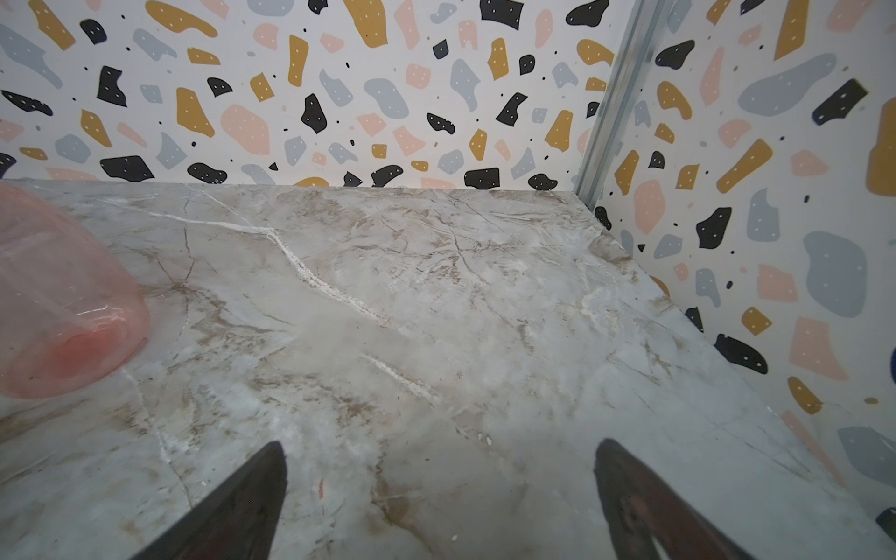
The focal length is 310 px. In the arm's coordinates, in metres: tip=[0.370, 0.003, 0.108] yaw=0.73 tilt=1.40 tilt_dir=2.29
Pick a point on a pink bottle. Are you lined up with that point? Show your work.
Pink bottle: pixel (73, 308)
Where the gripper would land if lowered vertically: (427, 559)
Error right in the image ≈ -0.214 m
Error up in the image ≈ 0.089 m
Image right, in the arm's axes = (cos(yaw), sin(yaw)) = (cos(0.73), sin(0.73)) = (0.745, 0.667)
Image up, in the arm's axes = (-sin(yaw), cos(yaw)) = (-0.667, 0.745)
Move = error right × image right + error up × image up = -0.214 × (0.745, 0.667) + 0.089 × (-0.667, 0.745) = (-0.219, -0.076) m
Goal = tip + move = (0.370, 0.003) + (-0.219, -0.076) = (0.151, -0.073) m
Length of the move = √((-0.219)² + (-0.076)²) = 0.232 m
Lined up (within 0.02 m)? 0.232 ≥ 0.02, so no
